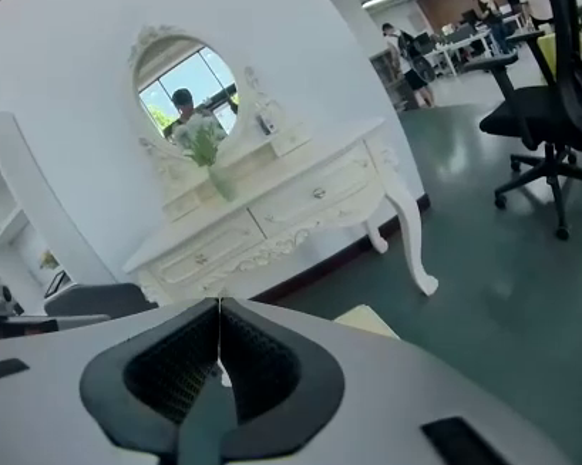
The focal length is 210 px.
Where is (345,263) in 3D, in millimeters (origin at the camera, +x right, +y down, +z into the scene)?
(315, 184, 1308)

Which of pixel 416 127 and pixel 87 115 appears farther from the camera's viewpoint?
pixel 416 127

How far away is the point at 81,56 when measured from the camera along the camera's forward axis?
482 mm

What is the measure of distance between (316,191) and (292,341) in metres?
0.57

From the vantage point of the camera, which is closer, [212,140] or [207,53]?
[212,140]

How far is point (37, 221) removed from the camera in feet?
1.93

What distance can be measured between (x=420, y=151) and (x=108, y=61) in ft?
8.28

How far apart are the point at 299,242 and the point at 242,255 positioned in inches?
7.13

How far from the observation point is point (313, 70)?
2.759 feet

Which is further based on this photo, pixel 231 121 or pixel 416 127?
pixel 416 127

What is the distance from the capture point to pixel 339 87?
90.3 centimetres

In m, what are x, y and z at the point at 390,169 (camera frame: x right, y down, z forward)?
(0.322, -0.185, 0.668)

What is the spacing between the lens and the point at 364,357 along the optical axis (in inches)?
2.78

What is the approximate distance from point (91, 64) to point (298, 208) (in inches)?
46.28

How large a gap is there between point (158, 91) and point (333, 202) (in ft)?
2.92

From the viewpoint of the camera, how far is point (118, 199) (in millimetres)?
839

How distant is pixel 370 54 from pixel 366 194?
164.24 inches

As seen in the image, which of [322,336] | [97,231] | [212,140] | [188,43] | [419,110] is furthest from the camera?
[419,110]

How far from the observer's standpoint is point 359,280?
117.8 centimetres

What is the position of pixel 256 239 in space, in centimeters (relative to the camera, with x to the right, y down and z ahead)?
(-10.3, 2.3, 66.3)

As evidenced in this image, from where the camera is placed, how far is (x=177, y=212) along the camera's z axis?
81.3 cm

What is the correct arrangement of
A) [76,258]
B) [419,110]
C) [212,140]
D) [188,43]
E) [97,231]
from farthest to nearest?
[419,110], [97,231], [76,258], [188,43], [212,140]

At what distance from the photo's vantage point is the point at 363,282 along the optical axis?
3.799 feet
